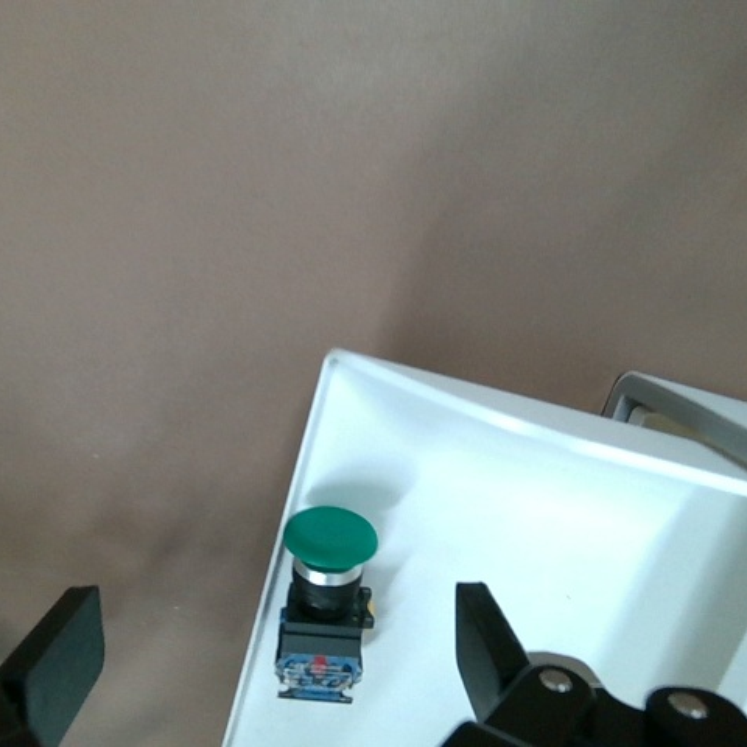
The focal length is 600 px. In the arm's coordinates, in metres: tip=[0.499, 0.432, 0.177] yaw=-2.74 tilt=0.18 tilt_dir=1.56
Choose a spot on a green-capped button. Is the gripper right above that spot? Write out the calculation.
Green-capped button: at (330, 537)
Spot straight below the gripper: (305, 459)
Offset right in the picture ≈ 0.011 m
Offset up in the picture ≈ -0.025 m
Picture right, in the arm's axes = (cos(yaw), sin(yaw)) = (cos(-2.74), sin(-2.74)) = (-0.920, -0.391)
Picture up, in the arm's axes = (-sin(yaw), cos(yaw)) = (0.391, -0.920)
Move = offset right · picture right + offset up · picture up = 0.011 · (-0.920, -0.391) + (-0.025) · (0.391, -0.920) = (-0.020, 0.019) m
Target = tip + move = (0.499, 0.432) + (-0.020, 0.019) = (0.479, 0.451) m
Length of the move = √((-0.020)² + 0.019²) = 0.028 m
Lined up (within 0.02 m)? 0.028 ≥ 0.02, so no
